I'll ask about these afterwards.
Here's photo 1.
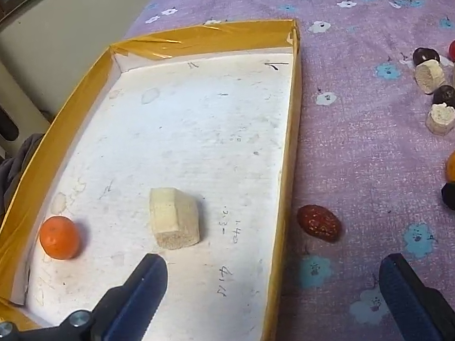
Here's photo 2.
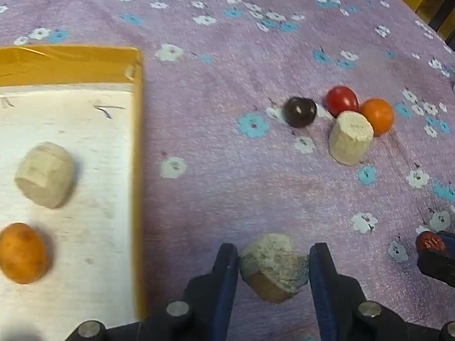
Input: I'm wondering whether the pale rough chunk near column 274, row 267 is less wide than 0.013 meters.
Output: No
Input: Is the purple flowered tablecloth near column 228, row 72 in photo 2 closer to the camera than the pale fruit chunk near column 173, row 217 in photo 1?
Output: No
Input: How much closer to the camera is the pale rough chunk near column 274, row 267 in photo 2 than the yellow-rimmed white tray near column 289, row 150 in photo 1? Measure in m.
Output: 0.080 meters
